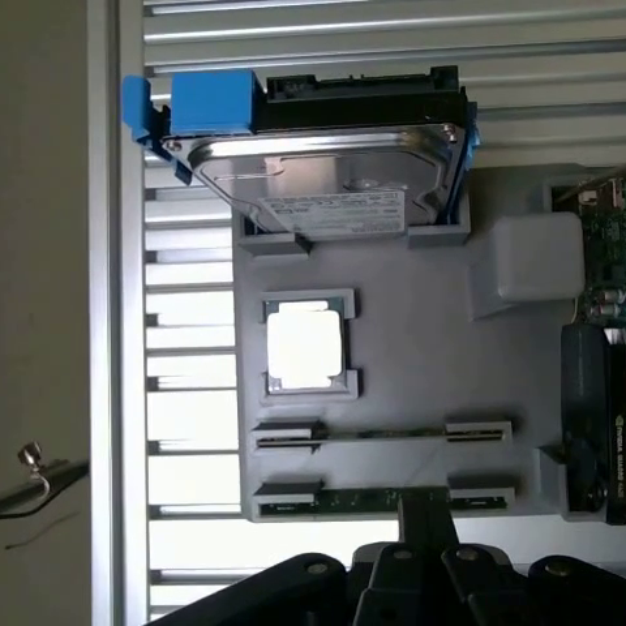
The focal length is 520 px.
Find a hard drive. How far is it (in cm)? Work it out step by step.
Location: (352, 157)
Edges: (162, 157), (471, 153)
Apparent size = √((471 − 162)² + (157 − 153)²) = 309 px
True size ≈ 11.0 cm
Depth = focal length × true size / apparent size = 520 × 11.0 / 309 = 18.5 cm
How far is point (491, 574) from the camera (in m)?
0.100
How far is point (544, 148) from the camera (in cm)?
31.5
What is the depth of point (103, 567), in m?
0.311
